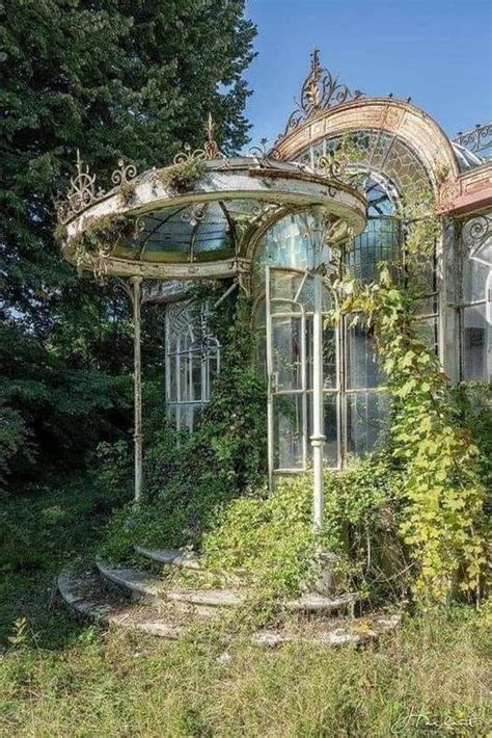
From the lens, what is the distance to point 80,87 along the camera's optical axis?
7684 millimetres

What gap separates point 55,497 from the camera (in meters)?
8.20

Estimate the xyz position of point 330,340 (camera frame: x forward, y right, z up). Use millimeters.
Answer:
(5969, 850, 287)

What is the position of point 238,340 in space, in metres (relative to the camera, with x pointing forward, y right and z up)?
(6.33, -0.08, 0.30)

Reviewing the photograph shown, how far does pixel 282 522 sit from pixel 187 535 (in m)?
0.85

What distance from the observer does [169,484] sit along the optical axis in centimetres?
574

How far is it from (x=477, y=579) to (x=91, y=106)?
767 centimetres

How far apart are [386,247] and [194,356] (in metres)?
2.88

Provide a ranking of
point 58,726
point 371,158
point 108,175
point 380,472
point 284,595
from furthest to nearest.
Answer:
point 108,175 → point 371,158 → point 380,472 → point 284,595 → point 58,726

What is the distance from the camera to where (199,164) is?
157 inches

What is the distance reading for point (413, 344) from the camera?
13.1 feet

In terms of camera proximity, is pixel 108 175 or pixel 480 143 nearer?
pixel 480 143

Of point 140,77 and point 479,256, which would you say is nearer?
point 479,256

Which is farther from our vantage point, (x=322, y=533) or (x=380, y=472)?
(x=380, y=472)

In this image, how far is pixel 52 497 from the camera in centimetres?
822

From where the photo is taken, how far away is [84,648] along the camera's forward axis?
364cm

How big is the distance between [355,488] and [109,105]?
6428 millimetres

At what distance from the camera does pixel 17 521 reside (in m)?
7.17

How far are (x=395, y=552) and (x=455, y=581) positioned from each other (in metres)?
0.50

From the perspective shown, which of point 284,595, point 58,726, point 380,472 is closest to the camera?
point 58,726

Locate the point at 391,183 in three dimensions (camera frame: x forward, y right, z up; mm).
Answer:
(6004, 1475, 1874)

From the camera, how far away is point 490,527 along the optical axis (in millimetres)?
3867

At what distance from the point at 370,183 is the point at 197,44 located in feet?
17.0
